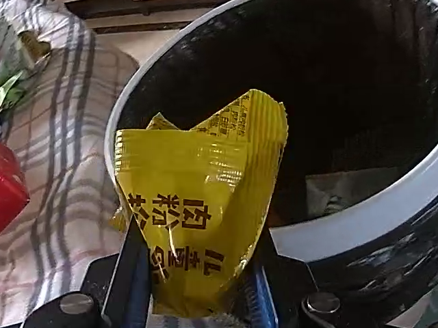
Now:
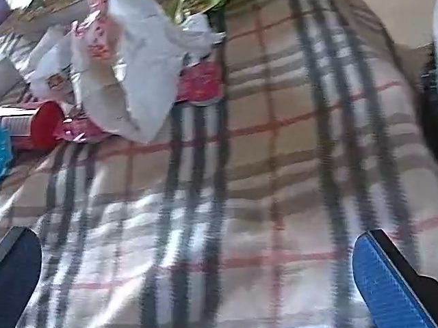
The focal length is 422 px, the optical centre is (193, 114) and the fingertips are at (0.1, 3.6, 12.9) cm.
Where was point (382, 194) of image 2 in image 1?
[56, 239]
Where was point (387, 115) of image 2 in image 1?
[73, 181]
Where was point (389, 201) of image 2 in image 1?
[59, 244]
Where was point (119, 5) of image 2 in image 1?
out of view
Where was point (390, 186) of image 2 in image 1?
[60, 233]
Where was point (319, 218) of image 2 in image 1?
[31, 258]
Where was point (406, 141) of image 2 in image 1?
[75, 200]
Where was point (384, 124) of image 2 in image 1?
[69, 188]
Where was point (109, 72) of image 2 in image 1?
out of view
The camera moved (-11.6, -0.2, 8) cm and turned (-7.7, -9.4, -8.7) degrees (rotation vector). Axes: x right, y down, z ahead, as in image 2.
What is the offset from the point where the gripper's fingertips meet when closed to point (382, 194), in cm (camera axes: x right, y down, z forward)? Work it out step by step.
Match in image 1: (56, 239)
Lens distortion: too large to triangulate
Estimated depth ≈ 14.8 cm
Right of the camera ≈ 7.2 cm
Down from the camera ≈ 3.0 cm
From the fingertips = (right, down, depth) − fingertips = (7.2, 3.0, 14.8) − (0.1, 3.6, 12.9) = (7.1, -0.6, 1.9) cm
Between the fingers? no
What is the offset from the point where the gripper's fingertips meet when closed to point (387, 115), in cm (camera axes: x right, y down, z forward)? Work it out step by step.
Match in image 1: (73, 181)
Lens distortion: too large to triangulate
Estimated depth ≈ 17.0 cm
Right of the camera ≈ 8.4 cm
Down from the camera ≈ 0.0 cm
From the fingertips = (right, down, depth) − fingertips = (8.4, 0.0, 17.0) − (0.1, 3.6, 12.9) = (8.3, -3.6, 4.1) cm
Between the fingers? no
